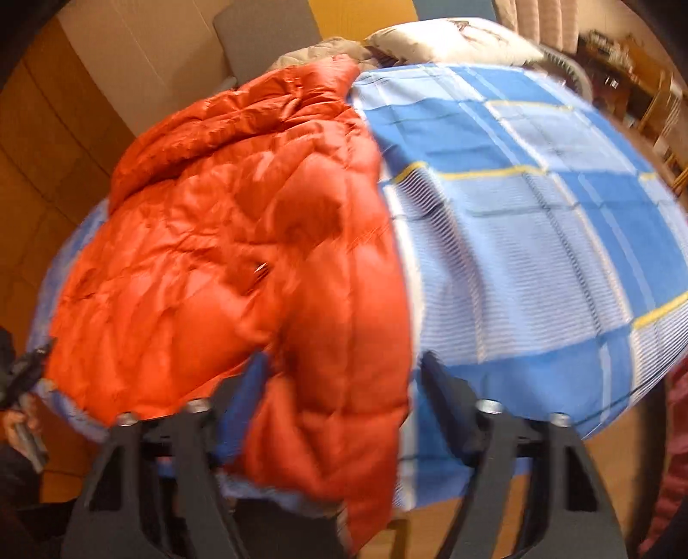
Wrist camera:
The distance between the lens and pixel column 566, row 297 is 13 centimetres.
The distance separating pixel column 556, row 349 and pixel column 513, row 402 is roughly 4 centimetres.
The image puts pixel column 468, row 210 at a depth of 17 centimetres.
